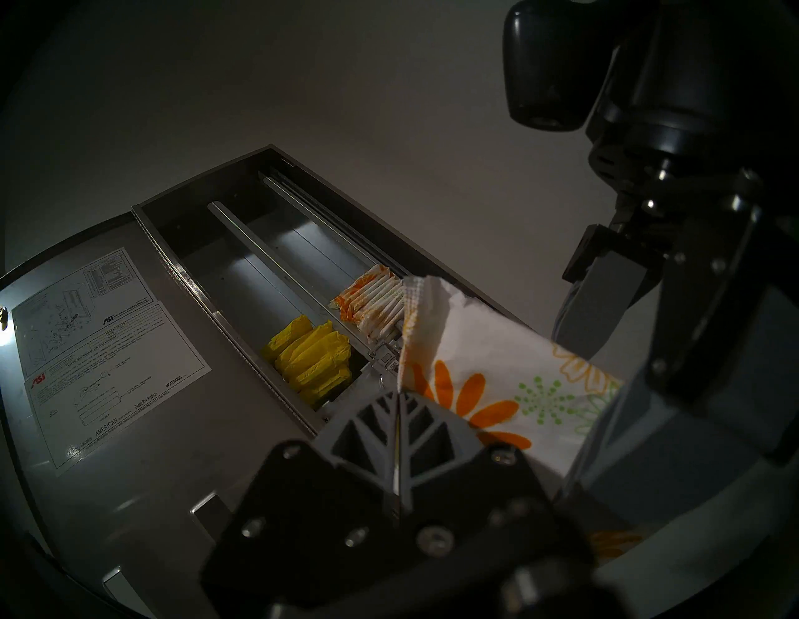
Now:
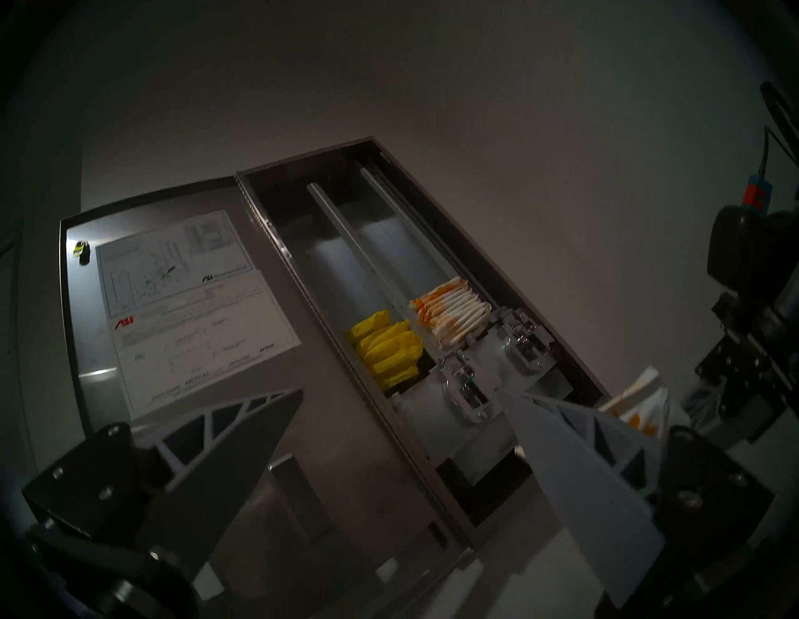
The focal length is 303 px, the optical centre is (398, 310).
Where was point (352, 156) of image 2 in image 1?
[255, 167]
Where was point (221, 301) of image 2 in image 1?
[122, 340]
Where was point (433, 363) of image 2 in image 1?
[365, 361]
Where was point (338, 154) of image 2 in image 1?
[238, 168]
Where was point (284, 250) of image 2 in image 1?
[184, 275]
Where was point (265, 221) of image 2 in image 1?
[163, 249]
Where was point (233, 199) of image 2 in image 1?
[132, 234]
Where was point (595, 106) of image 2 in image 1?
[488, 68]
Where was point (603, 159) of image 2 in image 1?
[507, 120]
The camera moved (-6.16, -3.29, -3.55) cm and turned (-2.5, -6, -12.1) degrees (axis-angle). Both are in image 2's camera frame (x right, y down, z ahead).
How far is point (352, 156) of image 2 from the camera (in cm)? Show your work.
Match in image 1: (255, 167)
Lens distortion: too large to triangulate
Depth by eye ≈ 60.6 cm
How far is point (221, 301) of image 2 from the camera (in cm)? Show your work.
Match in image 1: (122, 340)
Lens distortion: too large to triangulate
Depth by eye ≈ 38.5 cm
